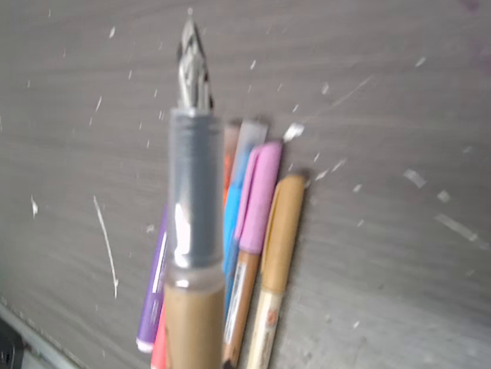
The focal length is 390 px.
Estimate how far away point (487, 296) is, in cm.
15.8
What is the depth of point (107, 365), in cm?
30.1
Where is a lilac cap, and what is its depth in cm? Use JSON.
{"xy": [261, 174], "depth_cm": 21.6}
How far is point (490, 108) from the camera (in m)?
0.164
